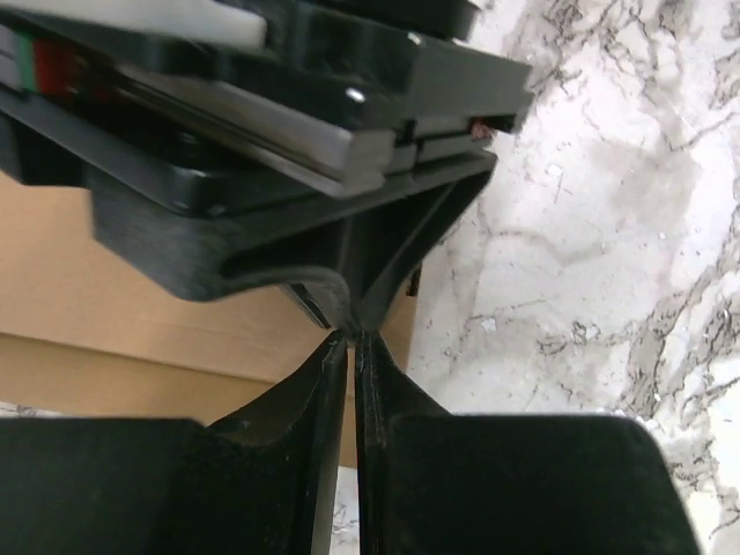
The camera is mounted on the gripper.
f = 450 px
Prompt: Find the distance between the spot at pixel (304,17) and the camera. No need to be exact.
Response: Relative to the camera, the spot at pixel (304,17) sits at a depth of 48 millimeters.

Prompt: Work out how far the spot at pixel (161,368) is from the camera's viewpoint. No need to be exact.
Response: In this image, the depth of the spot at pixel (161,368) is roughly 193 millimeters.

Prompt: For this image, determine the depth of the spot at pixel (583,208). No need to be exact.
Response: From the look of it, the spot at pixel (583,208) is 215 millimeters from the camera.

